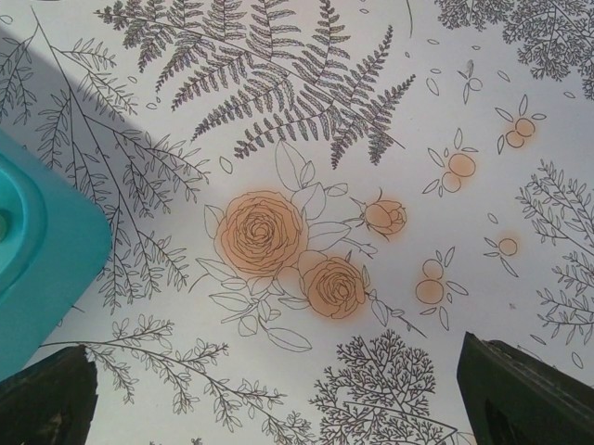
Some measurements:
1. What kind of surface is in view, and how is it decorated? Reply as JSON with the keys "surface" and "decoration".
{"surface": "a flat, pale covering, like a tablecloth", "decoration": "dark line drawings of leaves, ferns and flowers, with orange patches"}
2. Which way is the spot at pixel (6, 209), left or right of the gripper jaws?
left
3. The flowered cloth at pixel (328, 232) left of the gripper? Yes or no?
No.
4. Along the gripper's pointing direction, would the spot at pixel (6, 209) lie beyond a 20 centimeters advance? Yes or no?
No.
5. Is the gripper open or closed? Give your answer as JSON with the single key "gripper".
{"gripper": "open"}
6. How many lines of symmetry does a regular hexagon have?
Six
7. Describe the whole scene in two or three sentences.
A camera looks down at a pale surface printed with dark outlines of ferns, leafy sprigs and roses, with soft orange patches on the flowers and berries. Part of a smooth teal object with rounded corners comes in from the left edge. Two dark gripper fingers show at the lower left and lower right, with nothing between them but the patterned surface.
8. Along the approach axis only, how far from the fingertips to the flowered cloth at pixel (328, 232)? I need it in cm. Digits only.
9.2
